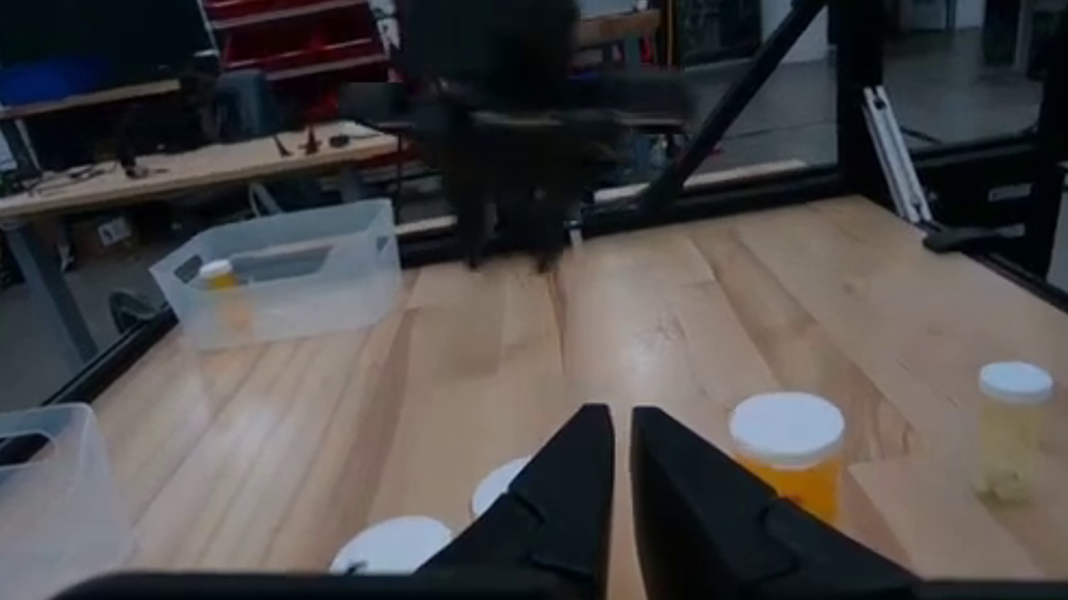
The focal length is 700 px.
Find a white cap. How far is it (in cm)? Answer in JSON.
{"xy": [787, 425], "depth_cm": 28.7}
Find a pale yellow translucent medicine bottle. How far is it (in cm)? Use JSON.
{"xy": [1012, 382], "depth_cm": 29.9}
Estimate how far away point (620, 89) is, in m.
0.318
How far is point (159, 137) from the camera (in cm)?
271.5
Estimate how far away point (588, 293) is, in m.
0.612
